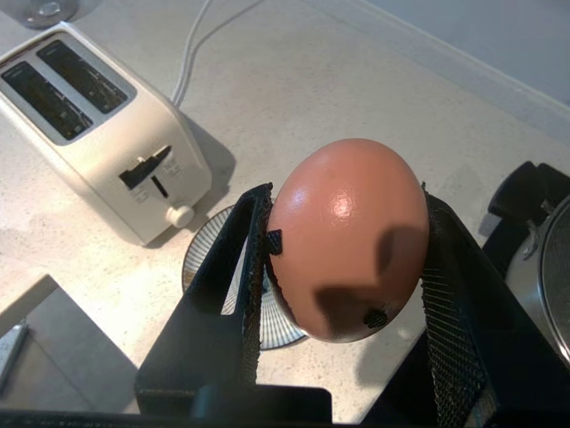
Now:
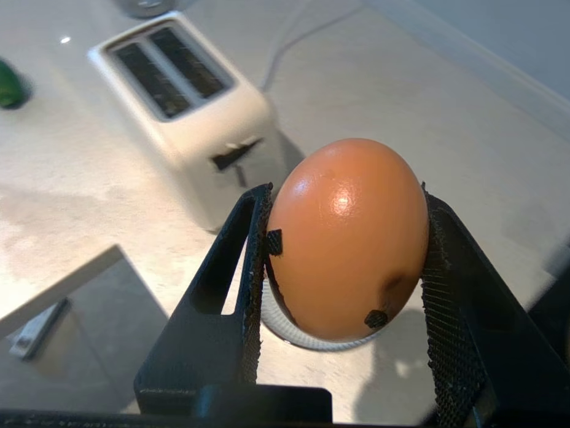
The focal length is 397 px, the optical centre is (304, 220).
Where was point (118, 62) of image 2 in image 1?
[4, 85]
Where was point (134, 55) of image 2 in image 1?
[23, 75]
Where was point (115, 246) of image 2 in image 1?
[47, 277]
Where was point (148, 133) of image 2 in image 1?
[48, 158]
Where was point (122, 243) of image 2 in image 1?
[53, 272]
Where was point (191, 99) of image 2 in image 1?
[91, 115]
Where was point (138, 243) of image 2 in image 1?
[70, 269]
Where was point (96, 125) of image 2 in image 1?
[7, 151]
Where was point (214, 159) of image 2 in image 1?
[121, 176]
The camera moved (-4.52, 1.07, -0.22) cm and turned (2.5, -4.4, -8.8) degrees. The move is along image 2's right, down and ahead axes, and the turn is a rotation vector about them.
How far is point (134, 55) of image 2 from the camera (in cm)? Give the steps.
In image 1: (23, 75)
Lens distortion: small
Corrected for the turn = (23, 75) rotated by (-2.5, 4.4, 8.8) degrees = (93, 64)
Disparity in x = 93 - 134 = -41 px
Pixels from centre = 93 - 304 = -211 px
Depth = (focal length · move right - pixels from centre · move ahead) / disparity = (397 · (-4.52) - (-211) · (-0.22)) / (-41) = (-1794.44 - 46.42) / (-41) = -1840.86 / (-41) = 44.9 cm
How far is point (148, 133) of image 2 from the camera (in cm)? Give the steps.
In image 1: (48, 158)
Lens distortion: small
Corrected for the turn = (48, 158) rotated by (-2.5, 4.4, 8.8) degrees = (101, 144)
Disparity in x = 101 - 148 = -47 px
Pixels from centre = 101 - 304 = -203 px
Depth = (focal length · move right - pixels from centre · move ahead) / disparity = (397 · (-4.52) - (-203) · (-0.22)) / (-47) = (-1794.44 - 44.66) / (-47) = -1839.1 / (-47) = 39.1 cm
